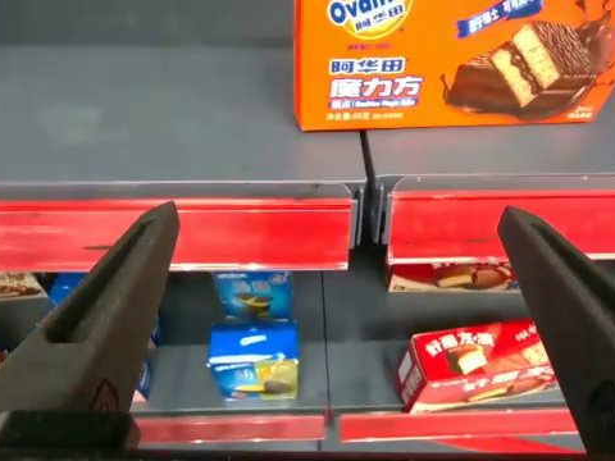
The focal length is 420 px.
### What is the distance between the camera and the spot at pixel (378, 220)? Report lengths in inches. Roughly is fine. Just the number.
9

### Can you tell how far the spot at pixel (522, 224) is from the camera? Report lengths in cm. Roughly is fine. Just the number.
11

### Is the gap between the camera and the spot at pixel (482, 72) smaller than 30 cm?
yep

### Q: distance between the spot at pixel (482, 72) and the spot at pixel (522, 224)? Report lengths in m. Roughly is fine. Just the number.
0.14

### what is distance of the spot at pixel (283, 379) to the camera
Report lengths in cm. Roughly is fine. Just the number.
50

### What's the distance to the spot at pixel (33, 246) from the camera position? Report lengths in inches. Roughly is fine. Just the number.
9

